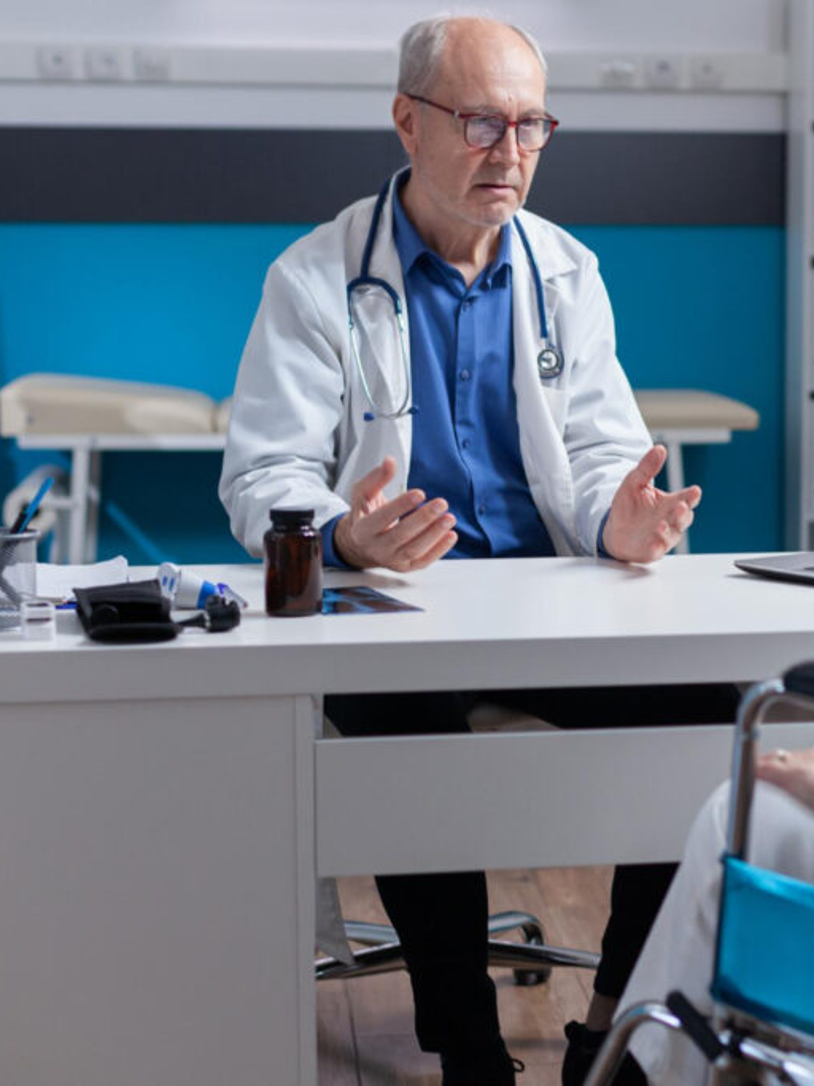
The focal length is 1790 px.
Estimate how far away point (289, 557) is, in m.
1.701
